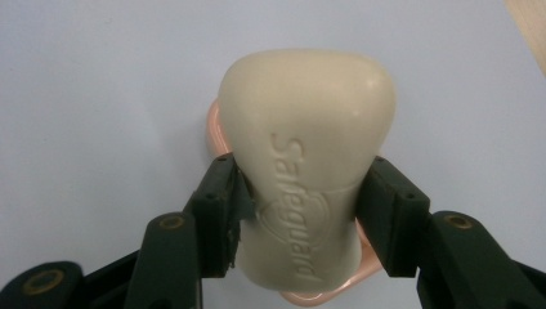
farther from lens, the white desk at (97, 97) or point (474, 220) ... the white desk at (97, 97)
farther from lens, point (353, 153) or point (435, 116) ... point (435, 116)
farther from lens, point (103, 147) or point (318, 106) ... point (103, 147)
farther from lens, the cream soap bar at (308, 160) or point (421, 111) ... point (421, 111)
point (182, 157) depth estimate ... 6.8 in
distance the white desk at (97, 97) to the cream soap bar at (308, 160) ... 6.1 in
